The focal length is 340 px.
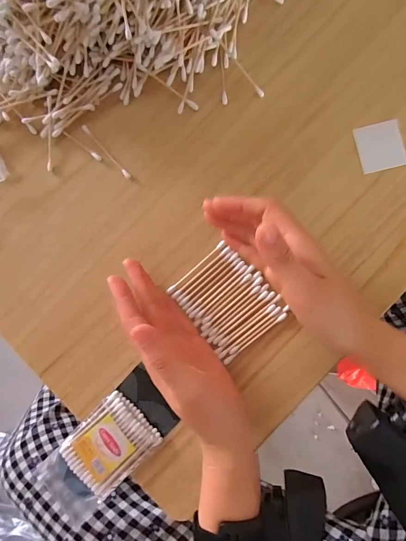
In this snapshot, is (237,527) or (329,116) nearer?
(237,527)

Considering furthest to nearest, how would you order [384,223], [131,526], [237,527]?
[131,526], [384,223], [237,527]

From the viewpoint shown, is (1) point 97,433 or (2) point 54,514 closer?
(1) point 97,433

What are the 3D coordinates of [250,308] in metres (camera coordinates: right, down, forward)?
(0.043, 0.034, 0.304)

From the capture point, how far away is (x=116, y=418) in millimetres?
303

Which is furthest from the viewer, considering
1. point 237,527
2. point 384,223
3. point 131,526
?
point 131,526

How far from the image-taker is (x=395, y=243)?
299 millimetres

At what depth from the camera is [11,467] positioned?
0.369 metres

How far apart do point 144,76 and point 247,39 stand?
4.10 inches

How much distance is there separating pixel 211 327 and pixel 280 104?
8.52 inches

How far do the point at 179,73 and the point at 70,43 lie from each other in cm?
9.8

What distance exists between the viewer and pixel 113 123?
33.0cm

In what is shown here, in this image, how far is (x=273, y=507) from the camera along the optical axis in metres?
0.246

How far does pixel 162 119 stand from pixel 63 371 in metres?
0.258

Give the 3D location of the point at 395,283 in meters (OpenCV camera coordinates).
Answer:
(0.168, 0.011, 0.296)

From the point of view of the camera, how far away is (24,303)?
0.327m

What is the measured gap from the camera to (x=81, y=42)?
0.972 ft

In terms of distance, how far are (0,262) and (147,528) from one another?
29.6 centimetres

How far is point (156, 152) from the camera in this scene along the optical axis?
32.5 centimetres

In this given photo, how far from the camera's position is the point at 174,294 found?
0.310m

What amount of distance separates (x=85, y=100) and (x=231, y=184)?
16.4 centimetres

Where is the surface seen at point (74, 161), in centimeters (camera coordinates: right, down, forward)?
(-12.6, -10.7, 33.3)
